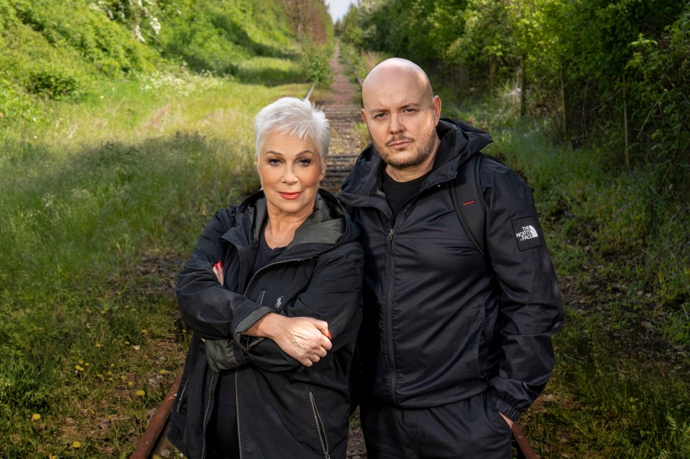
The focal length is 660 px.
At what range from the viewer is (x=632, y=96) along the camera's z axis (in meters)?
8.57

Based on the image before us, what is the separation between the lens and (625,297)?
6.43 m

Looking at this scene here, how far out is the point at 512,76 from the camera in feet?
58.1

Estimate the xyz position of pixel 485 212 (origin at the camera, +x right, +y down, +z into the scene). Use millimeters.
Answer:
(512, -60, 2402)

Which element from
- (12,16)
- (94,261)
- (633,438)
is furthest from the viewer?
(12,16)

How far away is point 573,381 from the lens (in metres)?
4.72

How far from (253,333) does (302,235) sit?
402 millimetres

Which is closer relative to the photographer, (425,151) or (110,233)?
(425,151)

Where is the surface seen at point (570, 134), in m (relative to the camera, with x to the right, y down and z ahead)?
(4.02, -1.69, 11.75)

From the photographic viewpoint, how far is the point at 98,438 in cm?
413

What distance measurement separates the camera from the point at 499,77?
18250mm

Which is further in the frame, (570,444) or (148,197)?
(148,197)

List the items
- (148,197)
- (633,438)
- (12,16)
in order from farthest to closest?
(12,16), (148,197), (633,438)

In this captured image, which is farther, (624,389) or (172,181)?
(172,181)

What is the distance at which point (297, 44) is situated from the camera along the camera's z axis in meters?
73.2

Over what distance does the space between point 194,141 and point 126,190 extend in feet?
11.7

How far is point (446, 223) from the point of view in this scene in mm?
2447

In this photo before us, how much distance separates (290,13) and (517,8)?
6153cm

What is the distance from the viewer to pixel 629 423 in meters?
4.02

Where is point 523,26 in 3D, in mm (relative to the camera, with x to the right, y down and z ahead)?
(3564, -4045, 13148)

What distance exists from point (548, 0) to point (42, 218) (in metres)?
8.44

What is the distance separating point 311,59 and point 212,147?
19.3m

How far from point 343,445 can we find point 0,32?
1720cm
